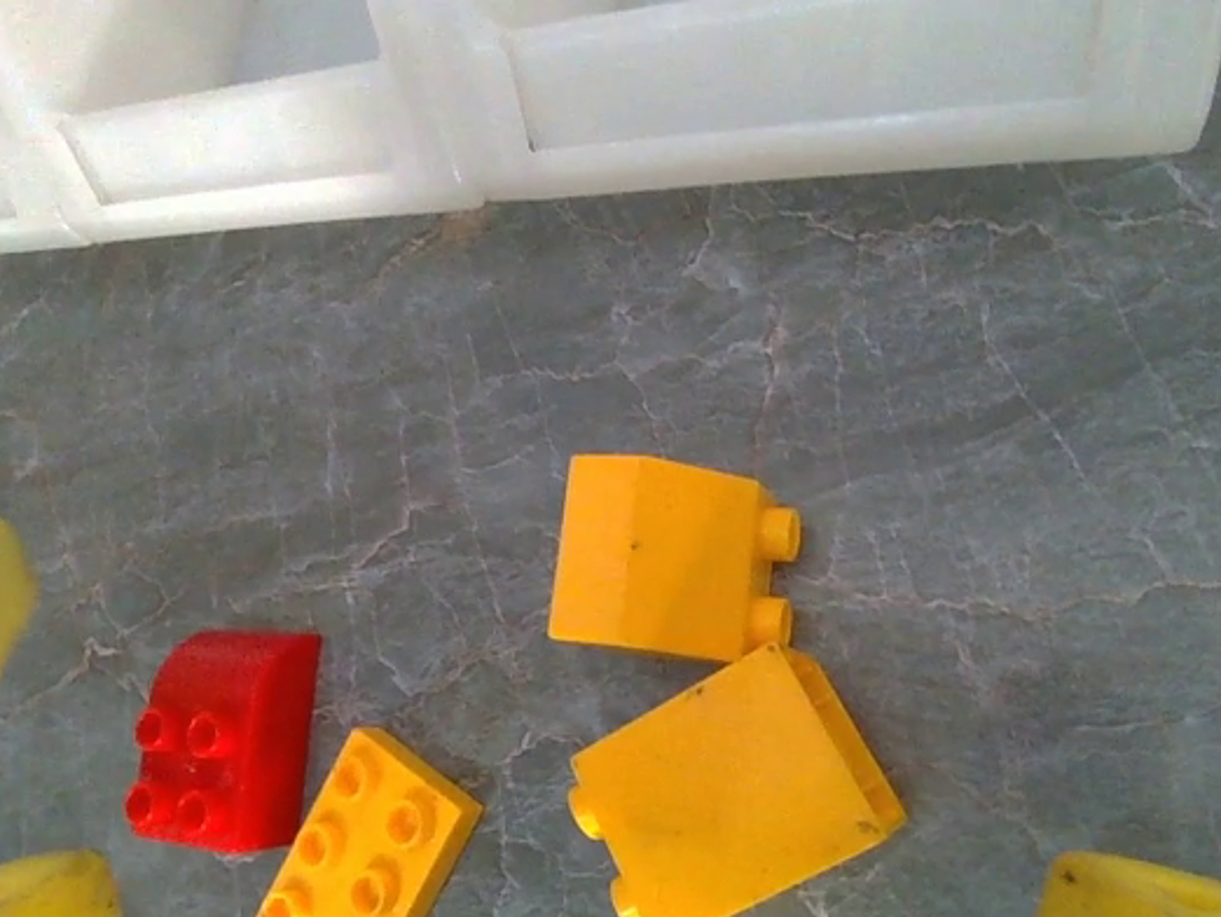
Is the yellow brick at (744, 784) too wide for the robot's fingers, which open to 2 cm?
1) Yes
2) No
1
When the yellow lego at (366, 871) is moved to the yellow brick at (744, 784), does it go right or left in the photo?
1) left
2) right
2
